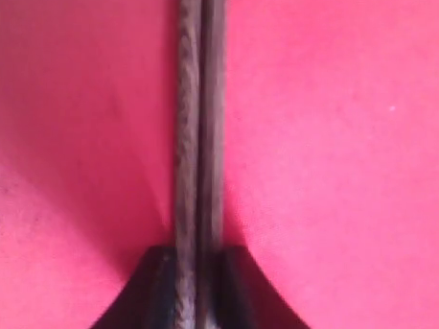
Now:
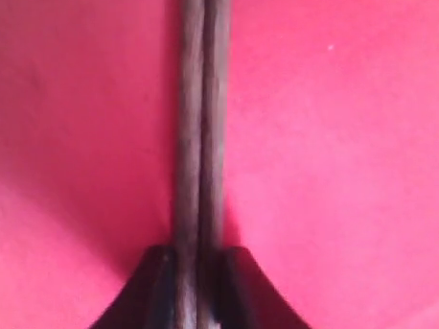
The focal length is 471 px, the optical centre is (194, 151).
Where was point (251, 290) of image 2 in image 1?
on the gripper
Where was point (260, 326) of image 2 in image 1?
on the gripper
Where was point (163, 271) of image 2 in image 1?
on the gripper
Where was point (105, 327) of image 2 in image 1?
on the gripper
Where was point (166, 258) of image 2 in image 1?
on the gripper
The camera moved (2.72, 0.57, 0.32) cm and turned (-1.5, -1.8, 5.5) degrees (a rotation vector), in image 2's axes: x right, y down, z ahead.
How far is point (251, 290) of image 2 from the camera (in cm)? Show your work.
In image 1: it moves with the camera, so can't triangulate
Depth ~ 9.3 cm
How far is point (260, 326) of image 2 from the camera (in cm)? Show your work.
In image 1: it moves with the camera, so can't triangulate
Depth ~ 8.1 cm
